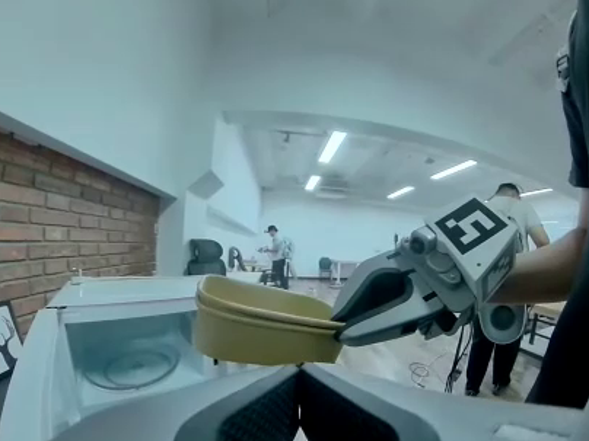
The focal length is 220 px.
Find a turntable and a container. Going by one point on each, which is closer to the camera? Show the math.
Turntable: pixel (129, 364), depth ≈ 44.6 cm
Container: pixel (260, 322), depth ≈ 16.7 cm
Compare the depths: 16.7 < 44.6
Closer: container
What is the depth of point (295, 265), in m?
4.885
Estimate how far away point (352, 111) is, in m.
1.543
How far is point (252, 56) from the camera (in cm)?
143.6
